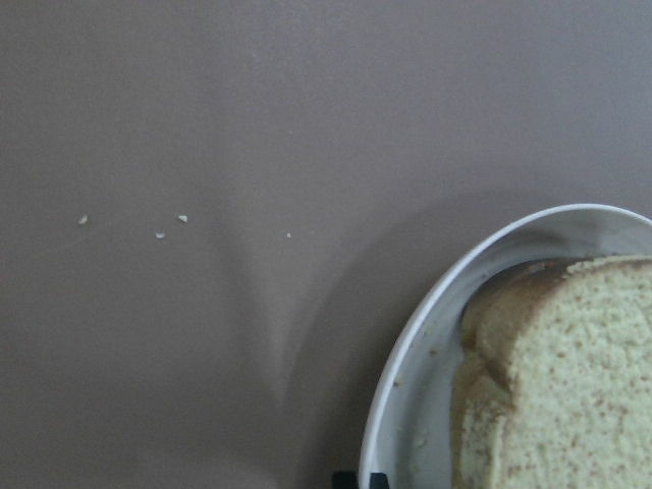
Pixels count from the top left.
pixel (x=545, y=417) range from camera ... 14 cm.
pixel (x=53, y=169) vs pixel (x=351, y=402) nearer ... Pixel (x=53, y=169).
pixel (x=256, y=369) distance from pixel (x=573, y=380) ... 10 cm.
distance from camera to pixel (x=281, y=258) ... 16 cm.
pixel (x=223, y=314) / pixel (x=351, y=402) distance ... 6 cm.
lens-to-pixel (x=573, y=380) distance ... 14 cm.
